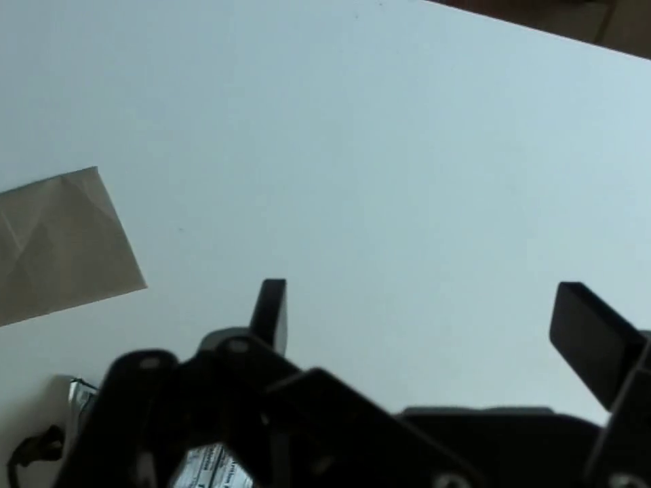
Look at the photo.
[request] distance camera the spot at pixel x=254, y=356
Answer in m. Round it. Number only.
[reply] 0.11
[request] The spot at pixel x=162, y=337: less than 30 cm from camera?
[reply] no
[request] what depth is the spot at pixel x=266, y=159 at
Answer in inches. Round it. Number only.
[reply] 15
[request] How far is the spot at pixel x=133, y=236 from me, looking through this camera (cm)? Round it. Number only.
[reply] 40
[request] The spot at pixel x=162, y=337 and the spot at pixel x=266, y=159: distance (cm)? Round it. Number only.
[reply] 18
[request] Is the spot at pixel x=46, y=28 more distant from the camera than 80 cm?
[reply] no
